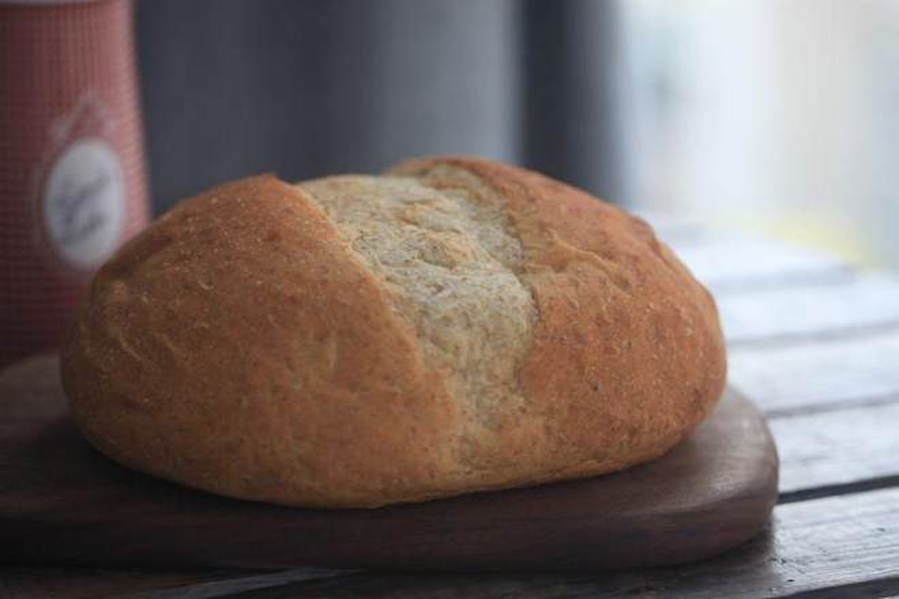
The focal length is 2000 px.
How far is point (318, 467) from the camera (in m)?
0.656
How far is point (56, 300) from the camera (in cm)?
84.7
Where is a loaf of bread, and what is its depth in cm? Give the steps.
Location: (394, 336)
Opposite edges: (67, 347), (715, 326)
Apparent size = √((715 − 67)² + (347 − 326)²) = 648 px
True size ≈ 22.0 cm
Depth = focal length × true size ÷ apparent size = 2000 × 22.0 ÷ 648 = 67.9 cm
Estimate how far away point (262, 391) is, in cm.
65.9
